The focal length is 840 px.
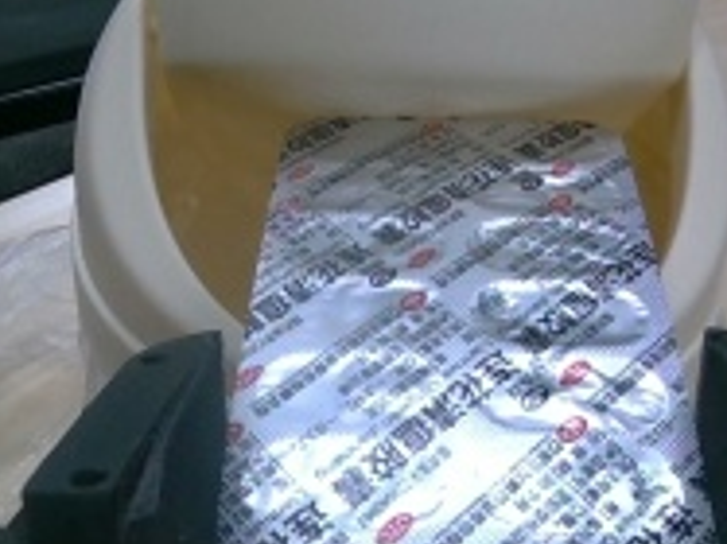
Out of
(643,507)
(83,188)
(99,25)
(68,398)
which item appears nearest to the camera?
(643,507)

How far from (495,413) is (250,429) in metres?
0.028

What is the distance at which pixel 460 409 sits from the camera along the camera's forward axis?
3.74 inches

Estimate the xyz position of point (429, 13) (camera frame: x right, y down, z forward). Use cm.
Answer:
(1.0, -3.9, 13.2)

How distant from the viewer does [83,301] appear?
15.6 centimetres

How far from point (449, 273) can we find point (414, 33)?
4.3 cm

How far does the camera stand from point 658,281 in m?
0.109

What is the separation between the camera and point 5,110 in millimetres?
920

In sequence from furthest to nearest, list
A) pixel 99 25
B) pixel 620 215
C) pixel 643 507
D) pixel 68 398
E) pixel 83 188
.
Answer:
pixel 99 25 → pixel 68 398 → pixel 83 188 → pixel 620 215 → pixel 643 507

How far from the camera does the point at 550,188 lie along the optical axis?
0.413 ft

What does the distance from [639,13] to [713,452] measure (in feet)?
0.255

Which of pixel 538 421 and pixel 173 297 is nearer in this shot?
pixel 538 421

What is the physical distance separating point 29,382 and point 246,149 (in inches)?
6.62

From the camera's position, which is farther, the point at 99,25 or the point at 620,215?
the point at 99,25

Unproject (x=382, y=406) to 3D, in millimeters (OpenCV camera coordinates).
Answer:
(2, 15, 95)

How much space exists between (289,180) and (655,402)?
63 mm

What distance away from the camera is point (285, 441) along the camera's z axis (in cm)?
9.3

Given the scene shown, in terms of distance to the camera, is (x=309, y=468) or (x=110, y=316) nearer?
(x=309, y=468)

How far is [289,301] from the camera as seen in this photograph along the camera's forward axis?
108 millimetres

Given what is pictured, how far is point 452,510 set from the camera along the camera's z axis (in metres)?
0.088

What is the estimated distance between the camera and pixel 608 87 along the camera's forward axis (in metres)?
0.136

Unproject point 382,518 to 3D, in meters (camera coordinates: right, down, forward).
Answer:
(0.002, 0.026, 0.088)

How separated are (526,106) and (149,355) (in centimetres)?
7.2
